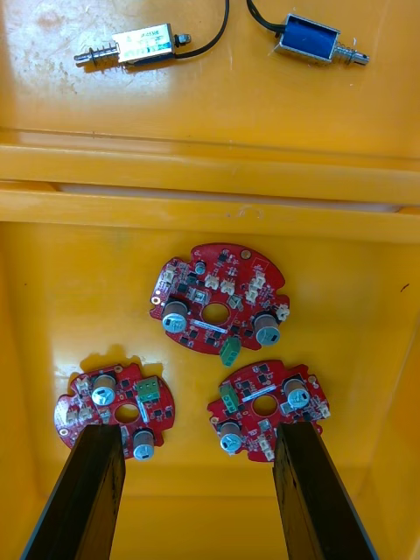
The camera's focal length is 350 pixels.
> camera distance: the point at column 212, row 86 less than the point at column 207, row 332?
Yes
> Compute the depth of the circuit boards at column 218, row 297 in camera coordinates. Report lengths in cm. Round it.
23 cm
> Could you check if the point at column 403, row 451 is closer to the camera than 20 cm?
No
